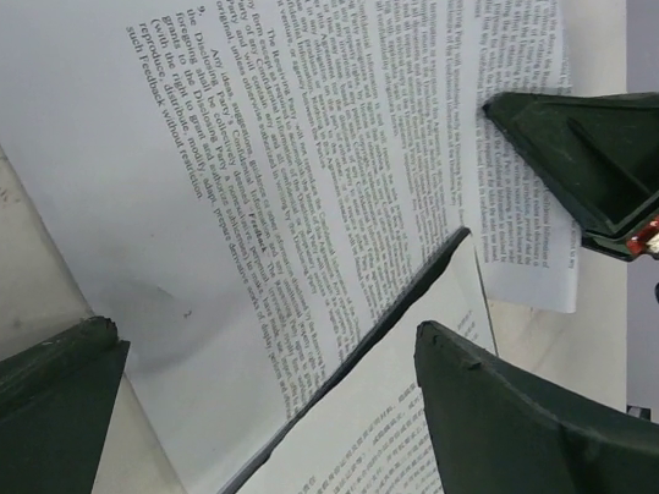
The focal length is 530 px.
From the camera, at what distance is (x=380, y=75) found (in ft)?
0.73

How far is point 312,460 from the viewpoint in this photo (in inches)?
8.41

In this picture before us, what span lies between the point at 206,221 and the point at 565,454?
0.12 meters

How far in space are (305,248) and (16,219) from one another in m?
0.10

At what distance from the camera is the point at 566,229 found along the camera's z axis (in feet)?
0.88

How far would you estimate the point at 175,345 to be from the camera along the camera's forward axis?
0.16 meters

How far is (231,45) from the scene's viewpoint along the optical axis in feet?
0.54

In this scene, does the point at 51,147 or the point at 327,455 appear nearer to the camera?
the point at 51,147

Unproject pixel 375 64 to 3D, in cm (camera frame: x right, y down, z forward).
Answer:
(1.8, -7.4, 21.9)

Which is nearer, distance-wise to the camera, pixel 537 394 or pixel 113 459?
pixel 537 394

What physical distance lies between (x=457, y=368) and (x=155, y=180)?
0.10m

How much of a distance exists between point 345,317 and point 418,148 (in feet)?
0.28

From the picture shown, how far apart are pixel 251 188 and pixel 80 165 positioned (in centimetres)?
5.8

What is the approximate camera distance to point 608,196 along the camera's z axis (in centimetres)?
25.4

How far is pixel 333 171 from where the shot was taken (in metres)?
0.21

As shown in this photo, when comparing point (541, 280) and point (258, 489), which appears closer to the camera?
point (258, 489)

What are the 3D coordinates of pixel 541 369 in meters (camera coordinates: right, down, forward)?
(0.155, 0.091, 0.400)

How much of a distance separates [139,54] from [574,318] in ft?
1.32

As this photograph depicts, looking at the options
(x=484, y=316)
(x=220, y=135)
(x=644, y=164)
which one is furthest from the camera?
(x=484, y=316)

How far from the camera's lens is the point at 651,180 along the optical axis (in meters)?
0.25

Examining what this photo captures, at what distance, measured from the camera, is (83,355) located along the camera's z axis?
0.12 m

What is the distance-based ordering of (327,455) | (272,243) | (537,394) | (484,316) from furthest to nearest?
(484,316) → (327,455) → (272,243) → (537,394)

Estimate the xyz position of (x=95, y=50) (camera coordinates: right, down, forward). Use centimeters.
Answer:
(-6.1, -5.1, 13.4)
